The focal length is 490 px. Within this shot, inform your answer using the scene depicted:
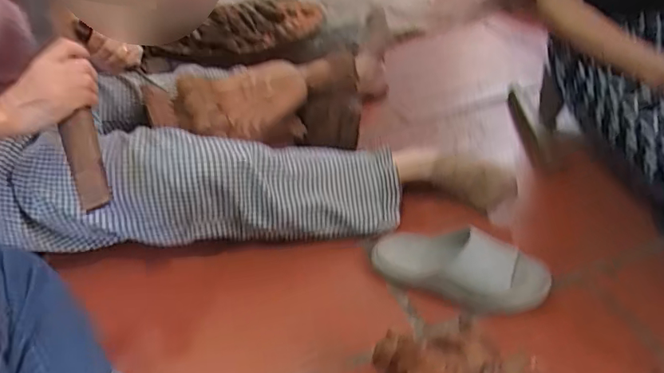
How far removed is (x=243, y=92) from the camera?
882mm

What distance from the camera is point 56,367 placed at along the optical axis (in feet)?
1.32

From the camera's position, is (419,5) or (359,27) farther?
(419,5)

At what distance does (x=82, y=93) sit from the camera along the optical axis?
0.63m

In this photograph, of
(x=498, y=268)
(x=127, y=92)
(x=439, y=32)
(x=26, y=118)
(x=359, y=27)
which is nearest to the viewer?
(x=26, y=118)

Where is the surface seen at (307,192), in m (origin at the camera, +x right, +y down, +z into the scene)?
(-0.038, 0.009, 0.782)

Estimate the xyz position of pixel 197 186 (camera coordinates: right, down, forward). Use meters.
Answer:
(-0.201, 0.001, 0.739)

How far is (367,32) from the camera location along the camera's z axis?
134.1cm

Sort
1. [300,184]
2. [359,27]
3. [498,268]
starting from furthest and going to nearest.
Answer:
[359,27] → [300,184] → [498,268]

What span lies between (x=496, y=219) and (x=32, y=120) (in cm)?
69.1

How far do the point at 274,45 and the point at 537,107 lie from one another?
68.2cm

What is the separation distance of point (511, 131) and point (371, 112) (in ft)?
1.09

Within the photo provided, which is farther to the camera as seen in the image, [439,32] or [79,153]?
[439,32]

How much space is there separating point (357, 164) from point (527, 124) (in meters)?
0.53

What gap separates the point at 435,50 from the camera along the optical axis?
1451 mm

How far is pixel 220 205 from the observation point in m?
0.75

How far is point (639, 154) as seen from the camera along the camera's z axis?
2.447ft

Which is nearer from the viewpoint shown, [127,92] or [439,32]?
[127,92]

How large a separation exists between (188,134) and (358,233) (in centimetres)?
31.4

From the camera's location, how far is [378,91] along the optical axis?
1.22m

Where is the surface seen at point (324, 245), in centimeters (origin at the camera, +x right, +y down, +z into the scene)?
(-1.3, 9.7, 81.6)

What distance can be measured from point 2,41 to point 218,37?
67.3 centimetres

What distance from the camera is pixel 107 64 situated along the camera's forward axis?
0.76 metres
